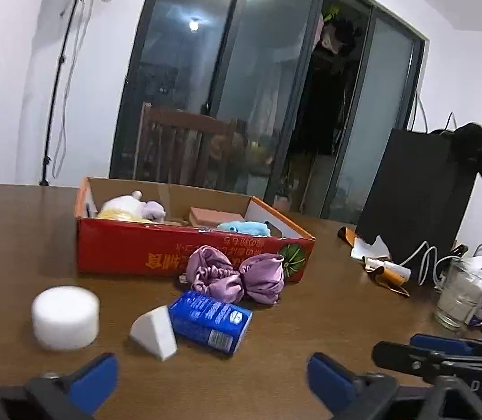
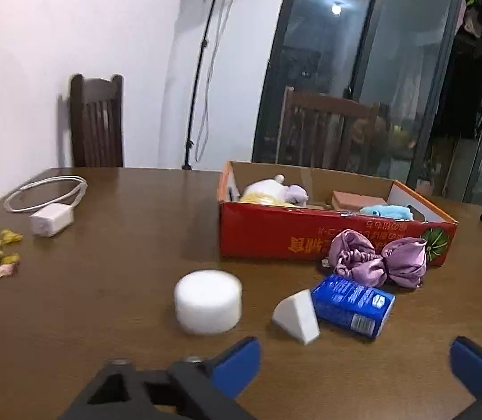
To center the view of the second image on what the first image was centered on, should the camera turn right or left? right
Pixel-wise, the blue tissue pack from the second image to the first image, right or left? left
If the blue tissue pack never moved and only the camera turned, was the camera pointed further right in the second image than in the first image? no
